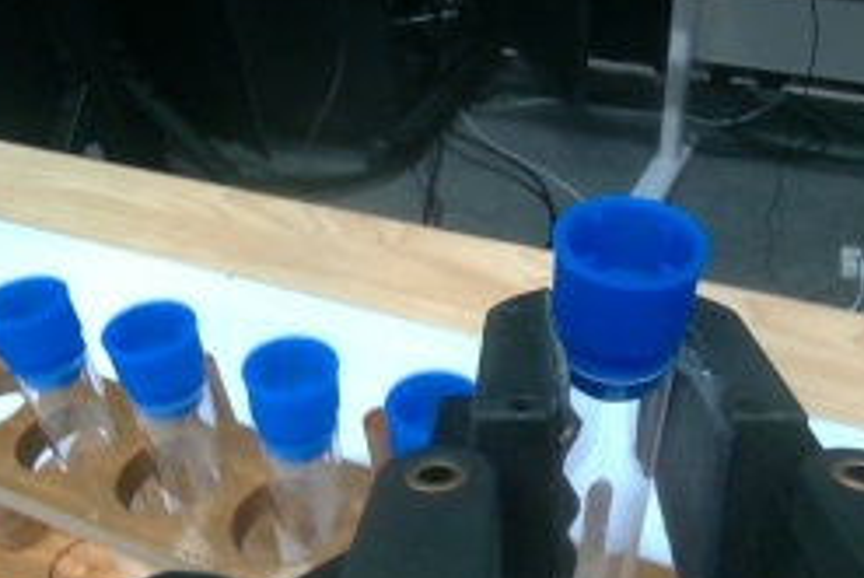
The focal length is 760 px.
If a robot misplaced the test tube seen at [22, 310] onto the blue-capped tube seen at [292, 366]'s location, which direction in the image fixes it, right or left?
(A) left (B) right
(A)

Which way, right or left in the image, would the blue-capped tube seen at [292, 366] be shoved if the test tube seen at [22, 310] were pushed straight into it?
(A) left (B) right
(B)

